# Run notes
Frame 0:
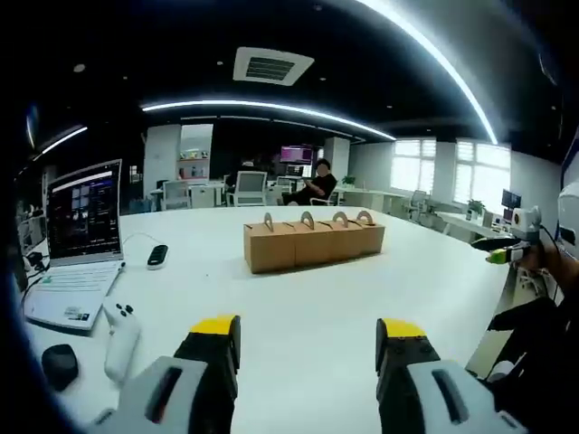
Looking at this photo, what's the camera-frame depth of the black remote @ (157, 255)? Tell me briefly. The depth at the black remote @ (157, 255) is 0.37 meters.
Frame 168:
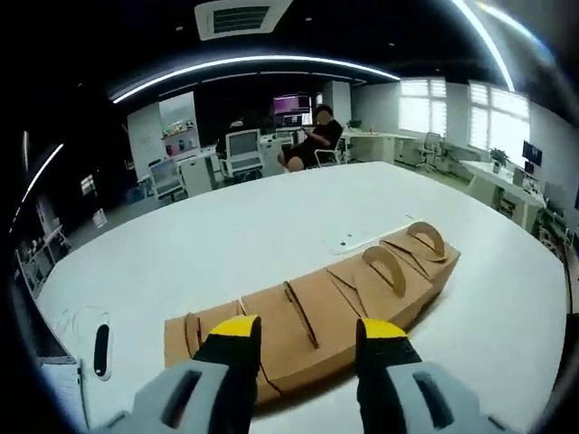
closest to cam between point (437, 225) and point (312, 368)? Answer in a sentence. Of point (437, 225) and point (312, 368), the shallower in depth is point (312, 368).
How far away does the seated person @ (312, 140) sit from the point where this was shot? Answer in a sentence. The distance from the camera to the seated person @ (312, 140) is 2.18 meters.
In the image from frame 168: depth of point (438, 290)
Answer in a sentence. Relative to the camera, point (438, 290) sits at a depth of 0.24 meters.
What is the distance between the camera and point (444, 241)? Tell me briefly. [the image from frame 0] Point (444, 241) has a depth from the camera of 0.71 meters.
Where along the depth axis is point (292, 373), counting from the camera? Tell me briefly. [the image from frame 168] The z-distance from the camera to point (292, 373) is 0.12 meters.
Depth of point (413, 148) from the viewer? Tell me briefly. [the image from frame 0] Looking through the camera, point (413, 148) is about 4.50 meters away.
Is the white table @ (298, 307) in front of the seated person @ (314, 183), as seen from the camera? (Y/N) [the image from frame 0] Y
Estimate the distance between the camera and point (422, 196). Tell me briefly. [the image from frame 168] Point (422, 196) sits 0.59 meters from the camera.
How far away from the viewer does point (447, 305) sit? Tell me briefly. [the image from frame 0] The depth at point (447, 305) is 0.29 meters.
